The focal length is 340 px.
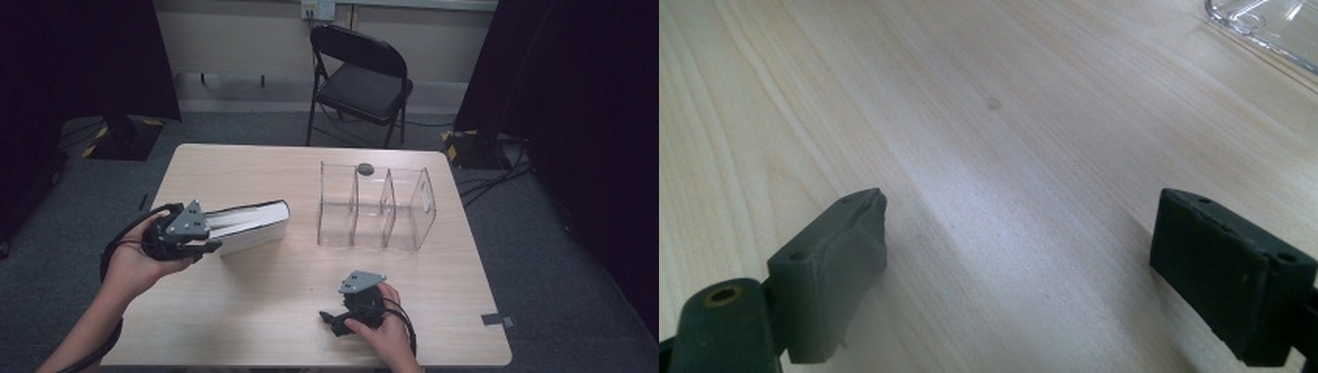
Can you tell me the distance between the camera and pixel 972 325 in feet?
0.302

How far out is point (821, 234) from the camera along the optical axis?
6.1cm

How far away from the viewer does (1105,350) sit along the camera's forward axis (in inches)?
3.49

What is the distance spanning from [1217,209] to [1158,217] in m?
0.014

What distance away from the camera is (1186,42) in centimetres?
14.6

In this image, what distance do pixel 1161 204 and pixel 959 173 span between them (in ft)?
0.205

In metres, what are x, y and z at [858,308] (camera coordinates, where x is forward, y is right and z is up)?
(0.095, -0.036, -0.034)

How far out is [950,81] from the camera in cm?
13.7

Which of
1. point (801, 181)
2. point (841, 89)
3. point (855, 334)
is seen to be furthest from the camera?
point (841, 89)

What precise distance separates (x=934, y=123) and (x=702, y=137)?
86mm

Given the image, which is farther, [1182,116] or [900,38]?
[900,38]

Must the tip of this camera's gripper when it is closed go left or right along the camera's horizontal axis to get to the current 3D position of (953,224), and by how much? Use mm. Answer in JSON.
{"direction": "left", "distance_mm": 20}

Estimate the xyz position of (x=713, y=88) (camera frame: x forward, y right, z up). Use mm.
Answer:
(137, -112, 40)

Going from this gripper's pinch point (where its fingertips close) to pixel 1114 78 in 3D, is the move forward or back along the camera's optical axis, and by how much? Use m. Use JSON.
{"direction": "forward", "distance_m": 0.024}

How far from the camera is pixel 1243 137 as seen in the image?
0.121m

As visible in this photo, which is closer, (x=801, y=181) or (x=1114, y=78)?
(x=801, y=181)

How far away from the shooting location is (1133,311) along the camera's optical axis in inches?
3.68

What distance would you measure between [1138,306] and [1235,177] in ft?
0.192

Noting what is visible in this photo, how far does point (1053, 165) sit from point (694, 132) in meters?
0.134

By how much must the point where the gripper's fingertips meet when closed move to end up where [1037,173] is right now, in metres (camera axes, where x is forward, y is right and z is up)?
(0.003, 0.008, 0.011)

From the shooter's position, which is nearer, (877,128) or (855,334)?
(855,334)

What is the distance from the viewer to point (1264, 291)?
6.0 cm

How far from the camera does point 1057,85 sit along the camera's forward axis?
0.135 m

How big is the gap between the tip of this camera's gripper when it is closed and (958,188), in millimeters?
20

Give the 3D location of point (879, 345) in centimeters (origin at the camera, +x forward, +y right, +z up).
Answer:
(9.0, -2.9, -4.3)

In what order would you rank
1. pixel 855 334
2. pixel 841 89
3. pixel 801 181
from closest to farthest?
pixel 855 334 < pixel 801 181 < pixel 841 89

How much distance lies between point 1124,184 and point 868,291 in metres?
0.087
